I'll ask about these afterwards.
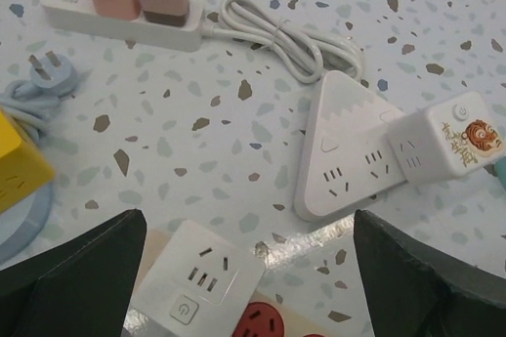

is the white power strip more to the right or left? Left.
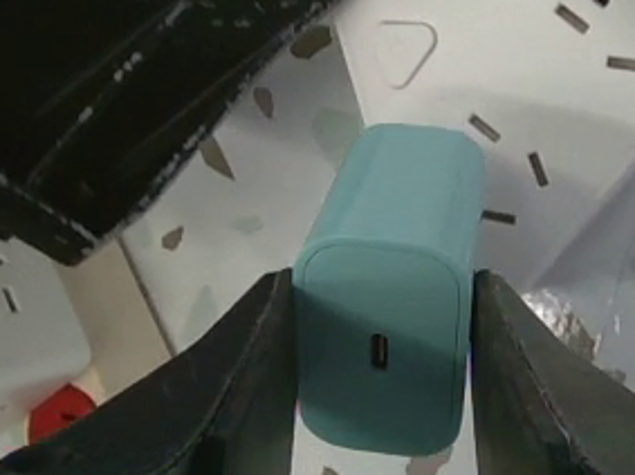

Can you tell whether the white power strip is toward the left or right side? Right.
